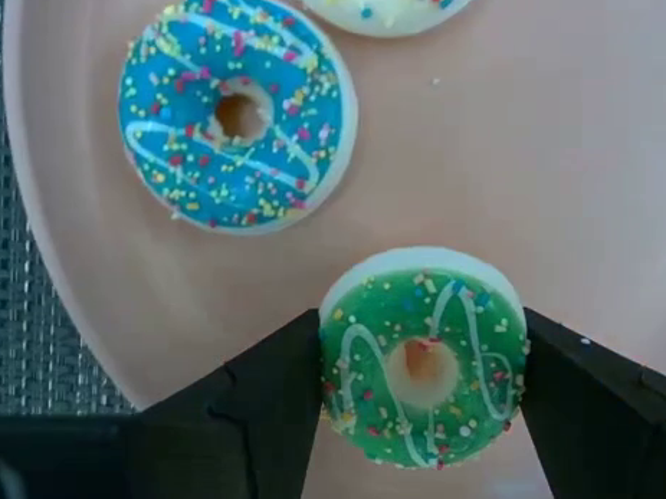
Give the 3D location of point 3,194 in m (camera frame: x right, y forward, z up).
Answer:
(-0.069, 0.105, 0.012)

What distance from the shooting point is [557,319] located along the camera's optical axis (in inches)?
3.88

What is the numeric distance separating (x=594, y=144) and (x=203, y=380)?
3.43 inches

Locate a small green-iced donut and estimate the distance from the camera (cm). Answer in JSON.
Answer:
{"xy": [422, 358], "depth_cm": 8.4}

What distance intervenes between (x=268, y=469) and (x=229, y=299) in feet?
0.127

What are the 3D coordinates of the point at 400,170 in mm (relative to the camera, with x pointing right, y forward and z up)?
(14, 94, 16)

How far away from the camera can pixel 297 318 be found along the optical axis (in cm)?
10.0

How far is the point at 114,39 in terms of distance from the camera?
3.33 inches

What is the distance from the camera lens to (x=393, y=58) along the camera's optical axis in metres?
0.091

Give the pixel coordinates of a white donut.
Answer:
[383, 2]

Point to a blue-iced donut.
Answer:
(236, 110)

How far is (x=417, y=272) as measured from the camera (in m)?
0.076

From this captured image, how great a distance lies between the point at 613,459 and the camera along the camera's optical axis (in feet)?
0.204

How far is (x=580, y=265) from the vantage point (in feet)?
0.316

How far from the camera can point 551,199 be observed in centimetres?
9.4

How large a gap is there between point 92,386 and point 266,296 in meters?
0.047

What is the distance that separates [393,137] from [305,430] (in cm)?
5.9
